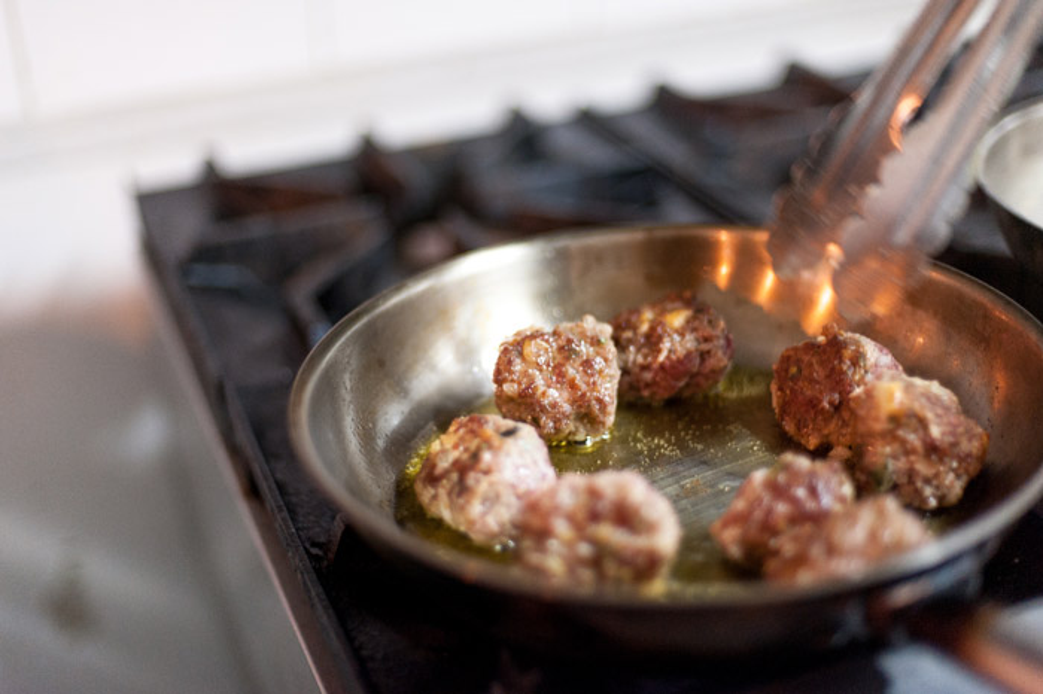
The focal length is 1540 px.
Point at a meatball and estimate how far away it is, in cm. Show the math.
Pixel: (845, 542)
Edge pixels: (765, 568), (918, 517)
Apparent span = √((918 − 765)² + (568 − 517)²) = 161 px
Physical span ≈ 4.5 cm
Depth = focal length × physical span / apparent span = 1540 × 4.5 / 161 = 43.0 cm
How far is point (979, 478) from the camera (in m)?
0.49
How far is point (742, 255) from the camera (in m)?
0.58
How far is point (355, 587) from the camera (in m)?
0.48
